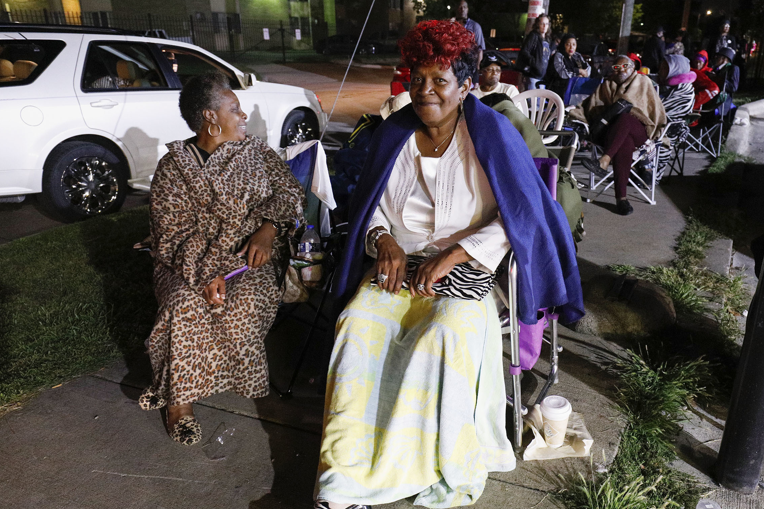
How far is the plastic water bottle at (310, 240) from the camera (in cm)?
298.6
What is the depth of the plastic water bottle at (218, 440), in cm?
274.4
